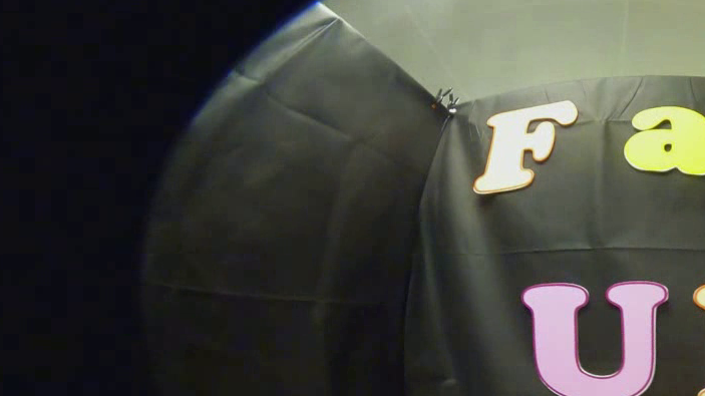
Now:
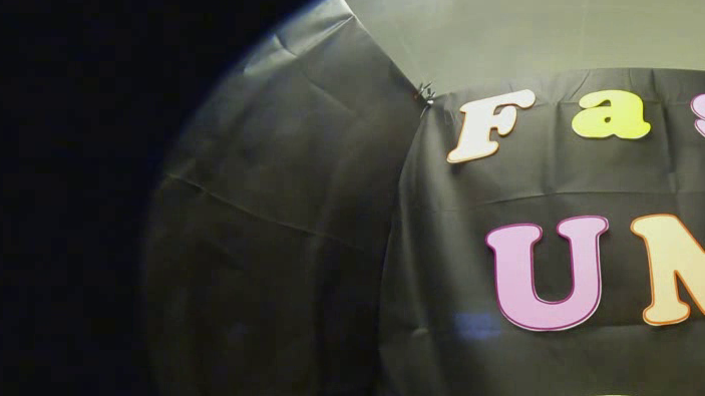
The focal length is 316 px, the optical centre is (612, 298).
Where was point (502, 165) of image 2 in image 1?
[540, 203]
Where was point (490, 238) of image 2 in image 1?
[528, 296]
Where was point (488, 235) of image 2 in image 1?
[525, 292]
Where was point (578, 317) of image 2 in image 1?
[627, 394]
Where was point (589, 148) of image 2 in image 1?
[645, 186]
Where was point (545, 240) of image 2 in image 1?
[592, 306]
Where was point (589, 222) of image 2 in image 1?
[645, 289]
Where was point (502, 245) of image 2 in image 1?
[542, 306]
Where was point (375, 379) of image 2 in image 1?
out of view
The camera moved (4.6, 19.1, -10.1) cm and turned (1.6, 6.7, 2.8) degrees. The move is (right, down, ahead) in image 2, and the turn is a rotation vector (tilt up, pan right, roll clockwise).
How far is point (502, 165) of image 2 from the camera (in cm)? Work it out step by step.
Same point in image 1: (540, 203)
Lens distortion: too large to triangulate
Depth ≈ 74.8 cm
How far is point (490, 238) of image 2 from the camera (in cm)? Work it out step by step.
Same point in image 1: (528, 296)
Lens distortion: too large to triangulate
Depth ≈ 72.9 cm
